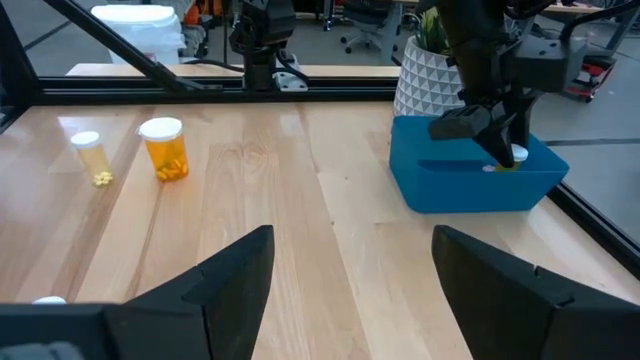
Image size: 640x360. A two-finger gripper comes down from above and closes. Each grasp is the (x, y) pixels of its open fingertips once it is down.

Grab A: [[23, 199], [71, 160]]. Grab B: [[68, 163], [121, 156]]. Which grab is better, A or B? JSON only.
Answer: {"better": "B", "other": "finger_hits_object"}

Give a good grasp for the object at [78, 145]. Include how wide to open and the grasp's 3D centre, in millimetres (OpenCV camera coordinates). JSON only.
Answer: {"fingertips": [[70, 167], [117, 154]], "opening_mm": 47, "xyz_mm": [-256, -24, 363]}

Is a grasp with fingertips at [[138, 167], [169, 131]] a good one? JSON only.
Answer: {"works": true}

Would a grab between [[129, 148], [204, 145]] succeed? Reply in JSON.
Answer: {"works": true}

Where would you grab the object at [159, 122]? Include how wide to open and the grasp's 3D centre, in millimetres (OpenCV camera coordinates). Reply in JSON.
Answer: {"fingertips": [[136, 154], [194, 144]], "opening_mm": 65, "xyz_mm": [-184, -39, 383]}

